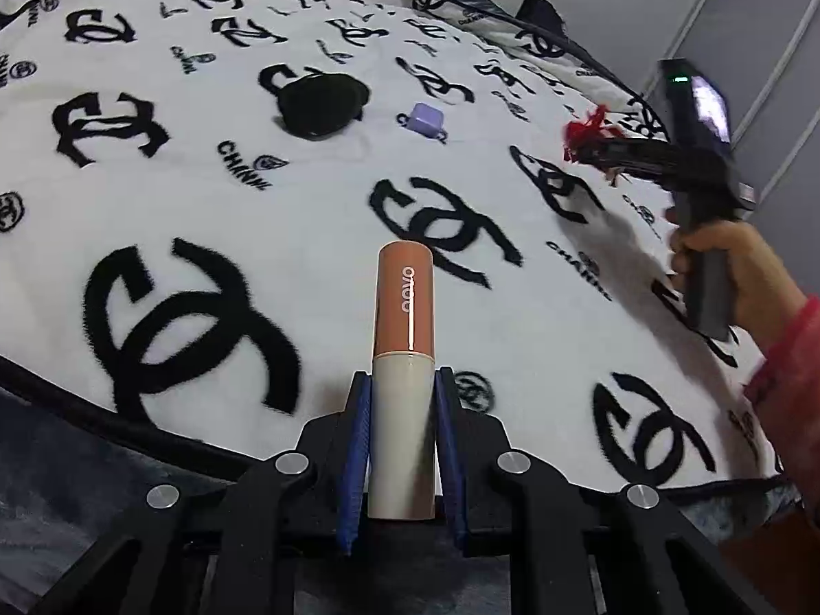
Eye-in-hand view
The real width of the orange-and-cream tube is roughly 17 mm.
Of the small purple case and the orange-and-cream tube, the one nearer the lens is the orange-and-cream tube.
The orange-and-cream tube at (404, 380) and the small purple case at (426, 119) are 317 mm apart.
